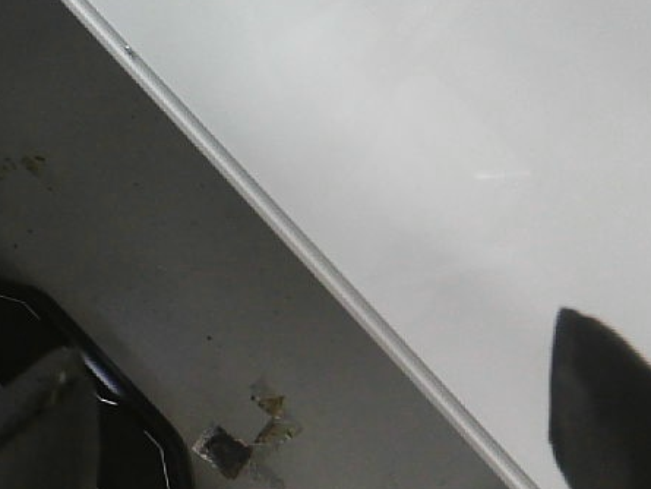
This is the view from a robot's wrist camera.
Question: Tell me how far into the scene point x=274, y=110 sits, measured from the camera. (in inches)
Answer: 16.1

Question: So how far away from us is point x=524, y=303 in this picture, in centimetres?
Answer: 36.8

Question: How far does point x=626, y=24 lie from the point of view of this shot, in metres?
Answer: 0.280

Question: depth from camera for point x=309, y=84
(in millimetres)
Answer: 385

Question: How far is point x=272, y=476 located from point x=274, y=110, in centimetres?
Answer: 75.6

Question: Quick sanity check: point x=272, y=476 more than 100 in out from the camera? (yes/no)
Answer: no

